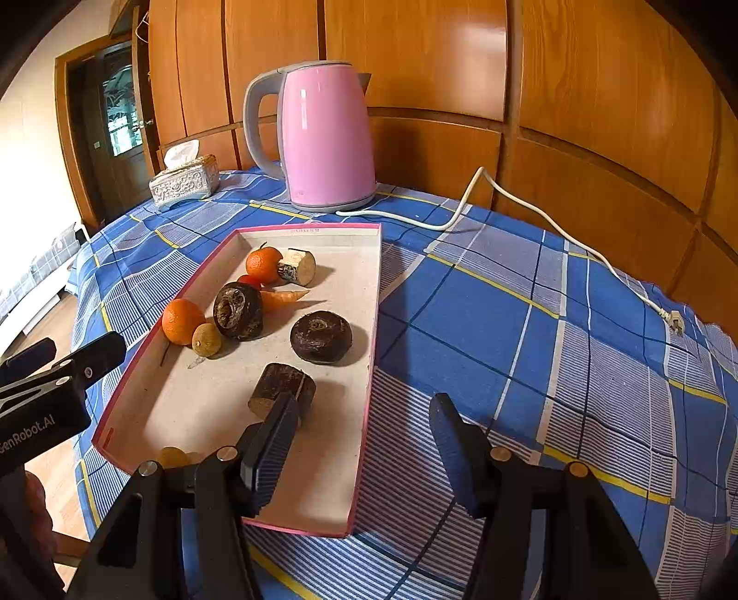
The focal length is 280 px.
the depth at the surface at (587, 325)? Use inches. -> 9.4 in
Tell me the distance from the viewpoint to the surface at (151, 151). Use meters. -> 1.241 m
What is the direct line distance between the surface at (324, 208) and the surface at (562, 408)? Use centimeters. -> 38.8 cm
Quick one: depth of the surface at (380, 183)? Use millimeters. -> 491 mm
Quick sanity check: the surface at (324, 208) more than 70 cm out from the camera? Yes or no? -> no
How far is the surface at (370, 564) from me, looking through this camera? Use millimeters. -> 109 mm
